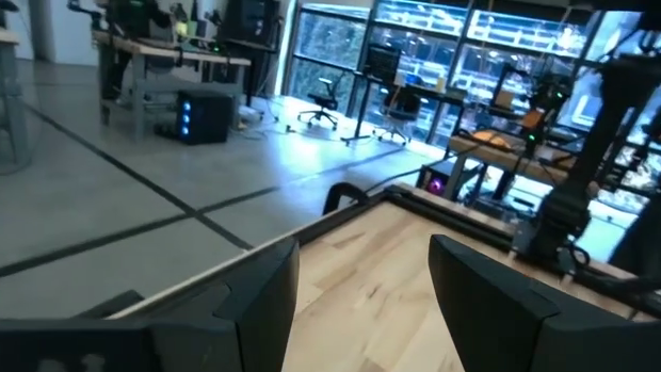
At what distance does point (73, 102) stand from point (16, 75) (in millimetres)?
1660

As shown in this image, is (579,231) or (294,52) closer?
(579,231)

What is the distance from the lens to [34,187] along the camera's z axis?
2112 millimetres

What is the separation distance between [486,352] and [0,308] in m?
1.835

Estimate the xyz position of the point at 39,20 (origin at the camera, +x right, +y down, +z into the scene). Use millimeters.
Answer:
(-3806, -2164, 4513)

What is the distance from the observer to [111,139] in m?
3.061

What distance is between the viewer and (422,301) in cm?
52.7

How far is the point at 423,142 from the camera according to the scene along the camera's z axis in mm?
4798

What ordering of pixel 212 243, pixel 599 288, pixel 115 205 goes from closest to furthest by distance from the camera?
pixel 599 288 → pixel 212 243 → pixel 115 205

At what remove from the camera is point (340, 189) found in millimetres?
798

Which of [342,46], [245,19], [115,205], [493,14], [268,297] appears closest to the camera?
[268,297]

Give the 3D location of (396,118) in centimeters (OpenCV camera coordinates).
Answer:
(91.3, -93.5, 482.7)

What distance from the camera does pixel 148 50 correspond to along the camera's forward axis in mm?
2797

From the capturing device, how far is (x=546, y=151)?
2.109 meters

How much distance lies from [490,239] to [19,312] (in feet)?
5.483

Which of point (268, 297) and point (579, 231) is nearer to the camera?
point (268, 297)

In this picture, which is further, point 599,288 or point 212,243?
point 212,243

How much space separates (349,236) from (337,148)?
3.651 metres

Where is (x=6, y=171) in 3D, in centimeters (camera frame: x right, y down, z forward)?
(-209.3, -9.6, 221.2)

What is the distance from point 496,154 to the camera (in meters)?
1.965

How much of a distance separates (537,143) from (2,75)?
131.81 inches

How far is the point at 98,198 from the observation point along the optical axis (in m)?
2.129

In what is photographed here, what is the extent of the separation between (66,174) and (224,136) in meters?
1.431
